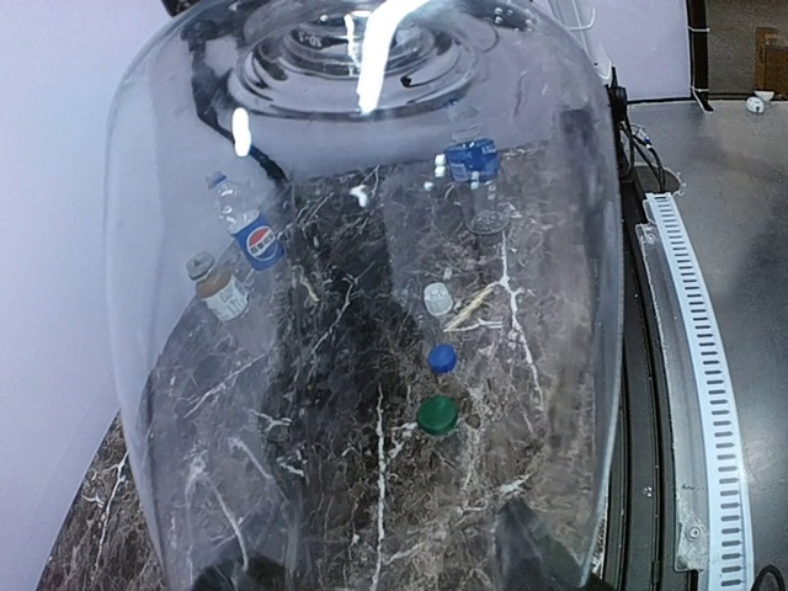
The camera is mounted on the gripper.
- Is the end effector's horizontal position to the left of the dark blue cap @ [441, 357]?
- Yep
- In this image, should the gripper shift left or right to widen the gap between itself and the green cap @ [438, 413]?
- Left
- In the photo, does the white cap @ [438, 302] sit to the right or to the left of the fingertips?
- Right
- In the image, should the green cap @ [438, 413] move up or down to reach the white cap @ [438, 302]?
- Up
